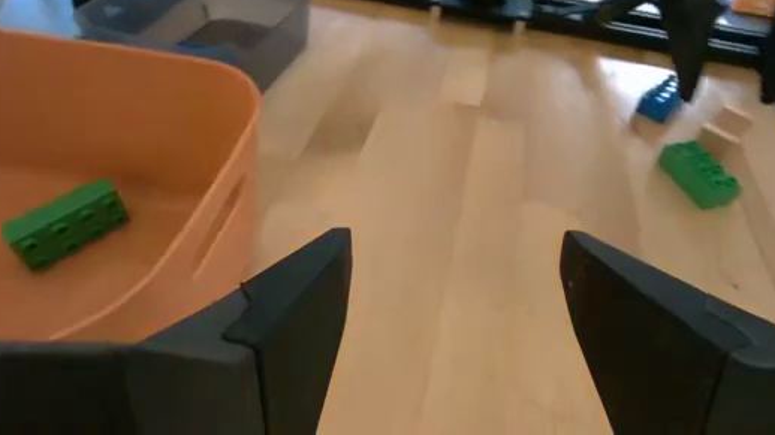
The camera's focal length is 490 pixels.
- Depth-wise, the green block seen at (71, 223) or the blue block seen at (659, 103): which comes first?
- the green block
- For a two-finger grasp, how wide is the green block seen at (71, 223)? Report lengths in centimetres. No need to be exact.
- 3 cm
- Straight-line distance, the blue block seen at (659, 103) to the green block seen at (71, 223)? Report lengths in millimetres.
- 520 mm
